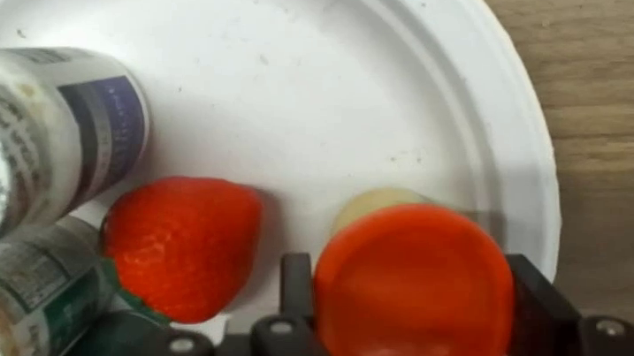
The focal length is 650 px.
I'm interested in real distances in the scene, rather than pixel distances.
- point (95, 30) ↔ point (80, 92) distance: 4.8 cm
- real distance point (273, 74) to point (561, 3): 8.6 cm
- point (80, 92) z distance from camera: 16.0 cm
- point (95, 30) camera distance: 20.0 cm
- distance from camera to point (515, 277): 15.4 cm
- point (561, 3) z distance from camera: 19.4 cm
